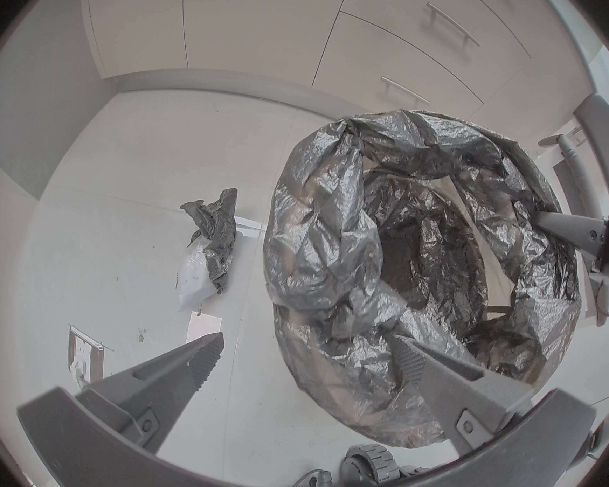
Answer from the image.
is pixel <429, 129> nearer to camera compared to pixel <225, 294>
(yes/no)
Yes
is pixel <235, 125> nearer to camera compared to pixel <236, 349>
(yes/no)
No
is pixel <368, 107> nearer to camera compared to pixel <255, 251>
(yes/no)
No
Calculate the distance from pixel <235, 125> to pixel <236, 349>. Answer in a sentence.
Pixel <236, 349> lies at a distance from pixel <235, 125> of about 55.6 centimeters.
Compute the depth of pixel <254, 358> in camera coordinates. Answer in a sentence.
The image puts pixel <254, 358> at a depth of 29.3 centimeters.
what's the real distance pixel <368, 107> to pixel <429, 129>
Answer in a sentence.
The distance separating pixel <368, 107> and pixel <429, 129> is roughly 48.4 centimeters.
